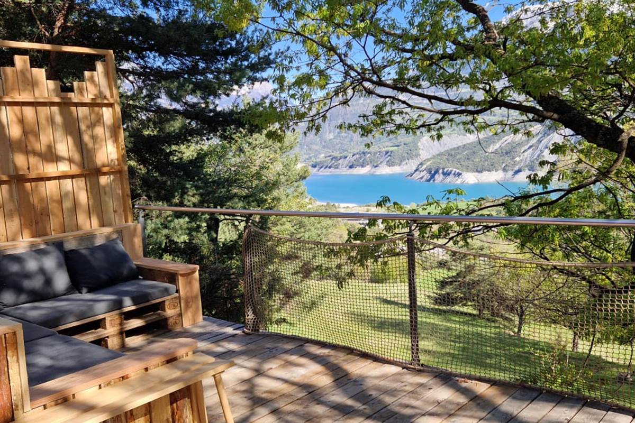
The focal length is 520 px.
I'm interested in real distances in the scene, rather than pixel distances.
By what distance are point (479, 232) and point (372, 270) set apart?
4334mm

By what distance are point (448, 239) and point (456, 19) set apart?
371 centimetres

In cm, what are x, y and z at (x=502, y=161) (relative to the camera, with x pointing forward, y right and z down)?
(2198, 781, -211)

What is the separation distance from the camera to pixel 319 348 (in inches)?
140

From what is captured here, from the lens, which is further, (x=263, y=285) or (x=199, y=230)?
(x=199, y=230)

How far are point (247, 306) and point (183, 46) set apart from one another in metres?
6.94

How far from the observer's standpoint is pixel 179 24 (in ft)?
30.8

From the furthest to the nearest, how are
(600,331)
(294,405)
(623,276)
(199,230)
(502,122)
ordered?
(199,230) > (502,122) > (623,276) > (600,331) > (294,405)

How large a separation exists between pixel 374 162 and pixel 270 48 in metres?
39.0

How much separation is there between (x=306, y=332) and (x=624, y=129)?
220 inches

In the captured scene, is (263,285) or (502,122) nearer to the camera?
(263,285)

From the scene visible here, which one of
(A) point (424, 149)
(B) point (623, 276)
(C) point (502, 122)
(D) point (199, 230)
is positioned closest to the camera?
(B) point (623, 276)

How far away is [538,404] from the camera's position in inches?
102

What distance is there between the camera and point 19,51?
8.77m

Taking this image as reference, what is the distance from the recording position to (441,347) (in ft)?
19.5

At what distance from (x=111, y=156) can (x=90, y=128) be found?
0.29 m

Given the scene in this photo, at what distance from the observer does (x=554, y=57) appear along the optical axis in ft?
21.1

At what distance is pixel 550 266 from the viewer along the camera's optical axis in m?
3.95

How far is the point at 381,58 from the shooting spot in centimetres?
825

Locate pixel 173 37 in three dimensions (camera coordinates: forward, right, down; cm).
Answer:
(923, -255, -309)

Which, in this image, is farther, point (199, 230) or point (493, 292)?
point (199, 230)

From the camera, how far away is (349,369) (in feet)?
10.4

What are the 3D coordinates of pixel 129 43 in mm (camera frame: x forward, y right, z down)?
(9555, -3444, -3076)
